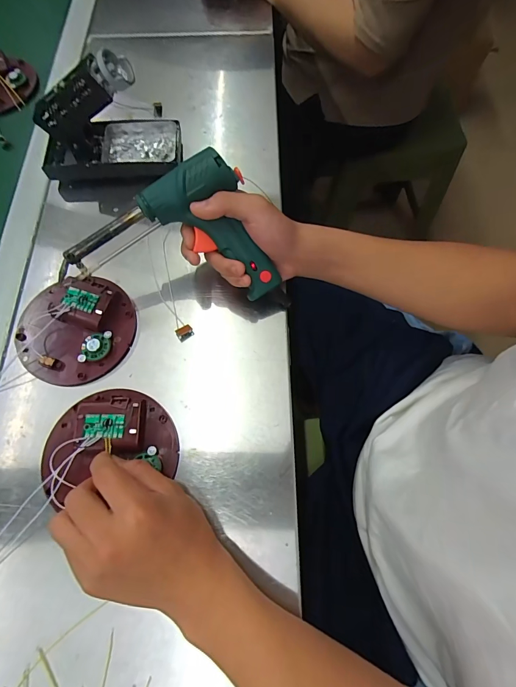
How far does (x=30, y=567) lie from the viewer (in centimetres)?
29.4

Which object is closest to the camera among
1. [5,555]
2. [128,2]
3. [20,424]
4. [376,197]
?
[5,555]

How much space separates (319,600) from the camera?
40.9cm

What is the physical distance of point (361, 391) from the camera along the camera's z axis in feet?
1.64

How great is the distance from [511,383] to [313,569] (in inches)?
12.73

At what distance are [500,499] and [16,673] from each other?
1.246 ft

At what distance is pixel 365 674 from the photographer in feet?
0.81

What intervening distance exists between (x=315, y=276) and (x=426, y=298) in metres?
0.12

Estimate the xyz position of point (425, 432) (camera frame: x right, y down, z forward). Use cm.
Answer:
(17.7, 9.4, 36.4)

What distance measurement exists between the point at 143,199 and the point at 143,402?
0.19 meters

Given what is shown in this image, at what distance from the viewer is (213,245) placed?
0.34m

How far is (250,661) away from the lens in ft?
0.76

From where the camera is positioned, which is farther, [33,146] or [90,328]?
[33,146]

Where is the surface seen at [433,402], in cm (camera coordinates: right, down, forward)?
(20.5, 6.9, 40.1)

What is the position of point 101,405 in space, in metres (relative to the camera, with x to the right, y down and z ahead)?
(-0.145, 0.058, 0.317)

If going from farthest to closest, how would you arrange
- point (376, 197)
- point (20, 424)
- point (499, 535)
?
point (376, 197)
point (20, 424)
point (499, 535)

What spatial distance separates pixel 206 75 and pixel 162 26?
2.505 ft

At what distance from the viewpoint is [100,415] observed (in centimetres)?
31.4

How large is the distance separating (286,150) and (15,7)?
1.26m

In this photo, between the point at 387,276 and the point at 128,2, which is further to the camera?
the point at 128,2

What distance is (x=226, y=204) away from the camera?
30.9 cm

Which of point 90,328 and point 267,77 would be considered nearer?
point 90,328

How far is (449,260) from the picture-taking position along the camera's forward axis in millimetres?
347
